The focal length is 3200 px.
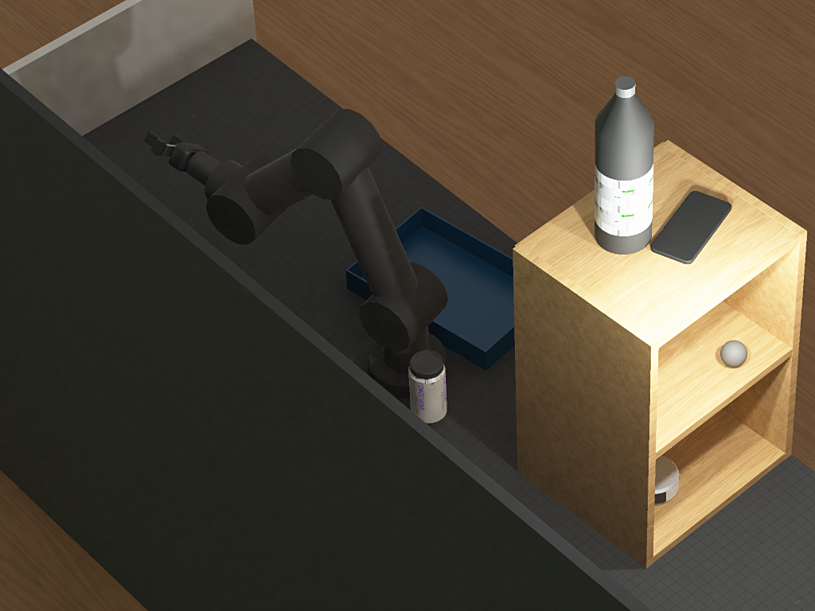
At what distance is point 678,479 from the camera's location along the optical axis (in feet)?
17.00

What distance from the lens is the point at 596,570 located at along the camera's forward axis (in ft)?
14.48

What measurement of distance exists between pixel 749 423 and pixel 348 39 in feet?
6.58

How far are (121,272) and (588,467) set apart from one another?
819 millimetres

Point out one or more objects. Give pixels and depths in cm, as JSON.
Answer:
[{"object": "phone", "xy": [691, 227], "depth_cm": 490.5}, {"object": "bottle", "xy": [624, 172], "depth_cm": 475.8}]

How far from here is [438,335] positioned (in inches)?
215.11

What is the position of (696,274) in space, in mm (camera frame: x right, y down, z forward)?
(438, -46, 4845)

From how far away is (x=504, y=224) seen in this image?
6.57 m

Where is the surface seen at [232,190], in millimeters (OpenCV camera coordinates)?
(-289, -190, 5288)

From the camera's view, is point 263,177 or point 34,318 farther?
point 34,318

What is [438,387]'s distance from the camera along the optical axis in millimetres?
5285

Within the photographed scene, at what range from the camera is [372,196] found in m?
5.19

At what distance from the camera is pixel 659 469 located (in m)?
5.19

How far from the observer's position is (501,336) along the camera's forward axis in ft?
17.98

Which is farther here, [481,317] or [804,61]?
[804,61]

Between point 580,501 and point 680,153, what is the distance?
1.934 ft

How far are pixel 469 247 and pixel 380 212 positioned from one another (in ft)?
1.45

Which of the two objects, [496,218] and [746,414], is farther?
[496,218]
